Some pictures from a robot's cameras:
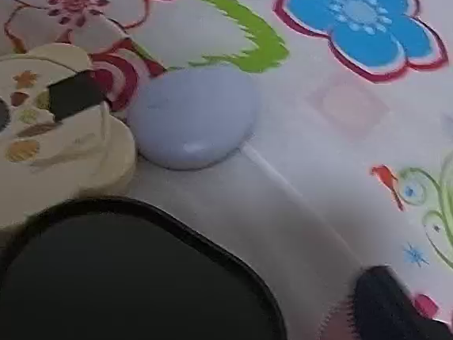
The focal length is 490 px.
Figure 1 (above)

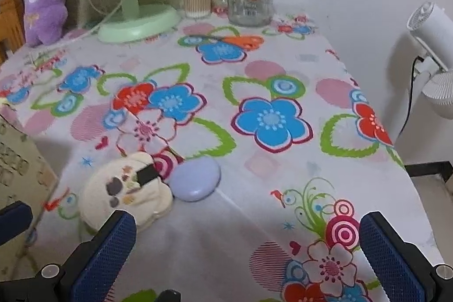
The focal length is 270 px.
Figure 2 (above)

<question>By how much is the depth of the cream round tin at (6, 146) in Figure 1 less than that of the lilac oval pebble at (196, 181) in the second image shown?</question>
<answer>0.058 metres.</answer>
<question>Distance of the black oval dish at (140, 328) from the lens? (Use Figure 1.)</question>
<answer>0.105 metres.</answer>
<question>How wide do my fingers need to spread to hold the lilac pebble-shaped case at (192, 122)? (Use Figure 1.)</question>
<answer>0.044 metres.</answer>
